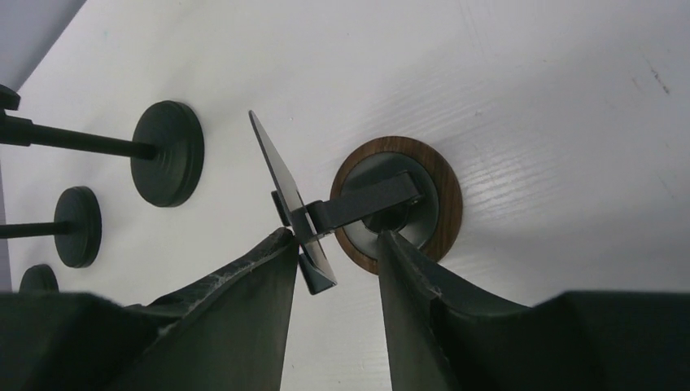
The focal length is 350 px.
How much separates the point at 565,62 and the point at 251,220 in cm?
25.3

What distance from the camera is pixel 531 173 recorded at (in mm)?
195

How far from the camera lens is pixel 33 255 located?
1.914ft

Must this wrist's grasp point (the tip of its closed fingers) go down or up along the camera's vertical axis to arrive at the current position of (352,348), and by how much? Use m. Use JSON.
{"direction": "down", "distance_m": 0.093}

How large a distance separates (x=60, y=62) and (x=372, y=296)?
606 millimetres

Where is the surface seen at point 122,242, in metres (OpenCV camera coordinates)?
(-0.270, 0.059, 0.427)

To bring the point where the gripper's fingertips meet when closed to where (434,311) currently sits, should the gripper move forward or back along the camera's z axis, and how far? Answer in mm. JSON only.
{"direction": "back", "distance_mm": 82}

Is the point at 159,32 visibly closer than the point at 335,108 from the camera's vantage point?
No

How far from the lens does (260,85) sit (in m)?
0.308

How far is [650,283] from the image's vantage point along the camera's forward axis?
167 millimetres

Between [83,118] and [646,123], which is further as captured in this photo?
[83,118]

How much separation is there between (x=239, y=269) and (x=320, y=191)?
17.7cm

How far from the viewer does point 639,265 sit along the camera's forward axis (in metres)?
0.169

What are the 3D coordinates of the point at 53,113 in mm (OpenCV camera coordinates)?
(-457, -127, 548)

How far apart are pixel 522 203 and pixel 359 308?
13.0 cm

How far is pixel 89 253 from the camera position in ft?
1.497

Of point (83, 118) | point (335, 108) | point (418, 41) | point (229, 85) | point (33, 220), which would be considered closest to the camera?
point (418, 41)

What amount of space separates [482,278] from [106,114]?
1.608 feet

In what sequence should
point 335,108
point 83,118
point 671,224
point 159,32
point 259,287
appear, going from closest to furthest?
point 259,287 → point 671,224 → point 335,108 → point 159,32 → point 83,118

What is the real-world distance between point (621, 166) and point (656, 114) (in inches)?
1.10

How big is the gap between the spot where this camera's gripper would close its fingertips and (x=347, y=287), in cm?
11.8

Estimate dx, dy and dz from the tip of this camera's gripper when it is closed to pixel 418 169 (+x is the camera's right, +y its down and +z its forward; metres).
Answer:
(0.050, -0.033, 0.071)

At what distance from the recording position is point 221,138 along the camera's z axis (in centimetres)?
33.3

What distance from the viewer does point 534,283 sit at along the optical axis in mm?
193

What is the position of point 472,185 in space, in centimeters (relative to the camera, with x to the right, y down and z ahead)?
(7.9, -0.5, 21.2)

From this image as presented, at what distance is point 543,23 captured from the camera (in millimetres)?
193
